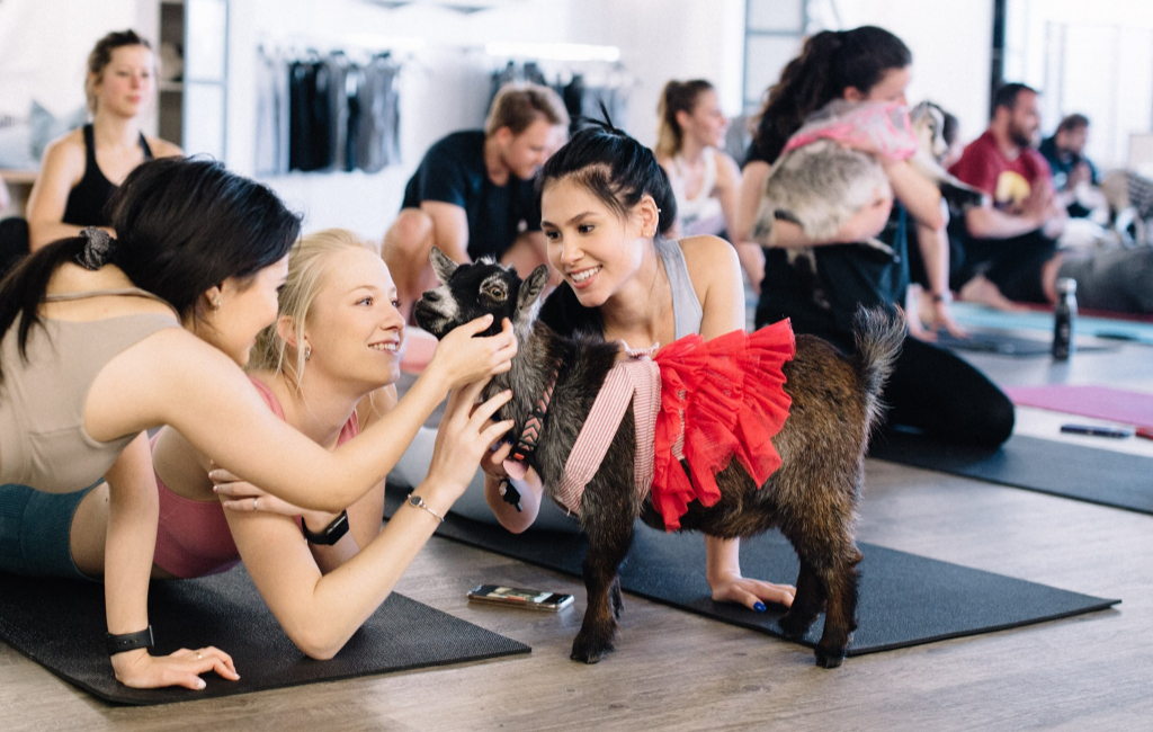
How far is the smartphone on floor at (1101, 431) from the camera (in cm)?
453.5
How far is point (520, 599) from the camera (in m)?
2.482
